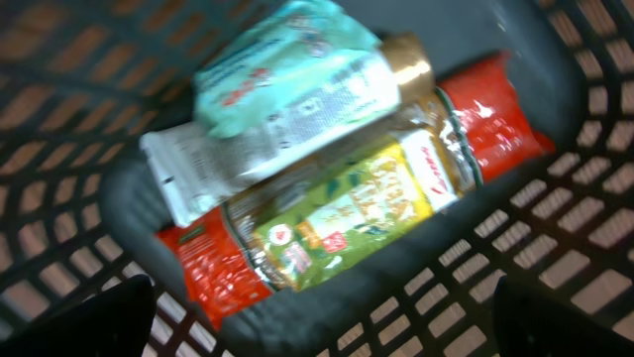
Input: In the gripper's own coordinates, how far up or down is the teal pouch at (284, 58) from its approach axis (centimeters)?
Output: up 5.1 cm
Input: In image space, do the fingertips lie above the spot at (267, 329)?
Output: yes
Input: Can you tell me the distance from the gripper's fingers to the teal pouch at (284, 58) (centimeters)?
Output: approx. 15.9 cm
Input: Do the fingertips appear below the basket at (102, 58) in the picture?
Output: yes
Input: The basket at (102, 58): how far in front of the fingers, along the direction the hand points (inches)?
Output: approx. 3.6 in
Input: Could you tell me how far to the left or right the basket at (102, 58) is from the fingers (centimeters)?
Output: left 10.2 cm
